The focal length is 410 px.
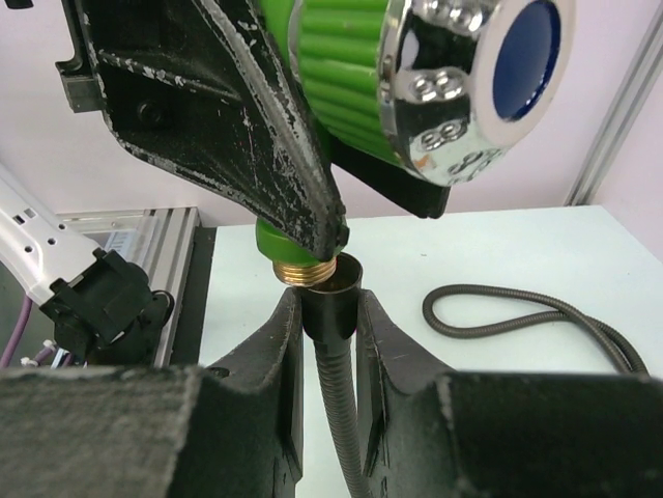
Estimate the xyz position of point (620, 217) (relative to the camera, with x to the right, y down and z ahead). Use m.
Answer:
(0.503, -0.061, 0.709)

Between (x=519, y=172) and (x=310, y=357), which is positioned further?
(x=519, y=172)

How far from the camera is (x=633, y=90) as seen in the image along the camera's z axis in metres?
0.641

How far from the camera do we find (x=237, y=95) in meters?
0.080

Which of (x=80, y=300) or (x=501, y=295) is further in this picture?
(x=501, y=295)

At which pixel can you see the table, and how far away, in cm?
[518, 306], 55.8 cm

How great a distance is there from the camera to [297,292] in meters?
0.131

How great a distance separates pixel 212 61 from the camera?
83 mm

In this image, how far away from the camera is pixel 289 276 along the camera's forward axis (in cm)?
12.3

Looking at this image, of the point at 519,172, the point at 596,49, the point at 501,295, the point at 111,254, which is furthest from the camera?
the point at 519,172

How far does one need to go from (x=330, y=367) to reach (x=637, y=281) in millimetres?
643

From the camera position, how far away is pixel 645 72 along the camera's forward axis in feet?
2.029

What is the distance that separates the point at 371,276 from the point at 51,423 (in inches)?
22.37

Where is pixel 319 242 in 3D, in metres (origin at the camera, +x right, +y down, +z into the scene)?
(-0.003, -0.002, 0.079)

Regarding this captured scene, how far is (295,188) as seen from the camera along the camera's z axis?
0.252 ft

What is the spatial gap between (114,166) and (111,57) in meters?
0.633

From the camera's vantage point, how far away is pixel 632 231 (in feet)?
2.244
